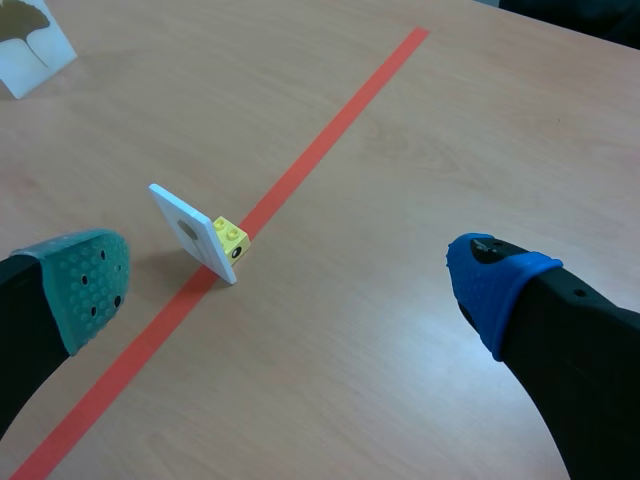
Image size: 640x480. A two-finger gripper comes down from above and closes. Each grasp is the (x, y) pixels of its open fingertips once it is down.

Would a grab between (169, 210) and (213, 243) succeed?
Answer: No

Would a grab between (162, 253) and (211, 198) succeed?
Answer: Yes

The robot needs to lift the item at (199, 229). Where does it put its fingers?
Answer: [[178, 243], [206, 214]]

